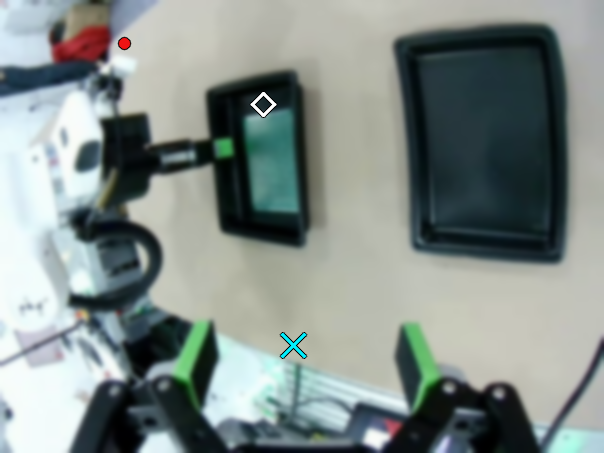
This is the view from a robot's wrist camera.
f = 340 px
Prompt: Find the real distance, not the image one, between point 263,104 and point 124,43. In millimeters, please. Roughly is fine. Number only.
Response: 402

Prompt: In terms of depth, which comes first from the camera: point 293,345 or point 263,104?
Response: point 263,104

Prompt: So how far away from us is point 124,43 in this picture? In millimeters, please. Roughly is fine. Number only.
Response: 522

